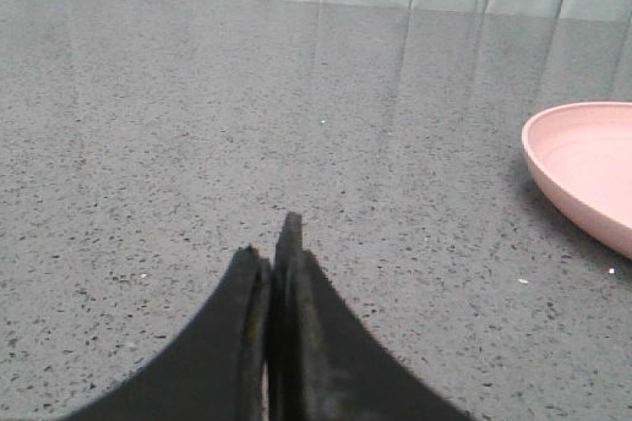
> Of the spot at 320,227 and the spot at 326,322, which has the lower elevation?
the spot at 320,227
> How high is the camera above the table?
154 mm
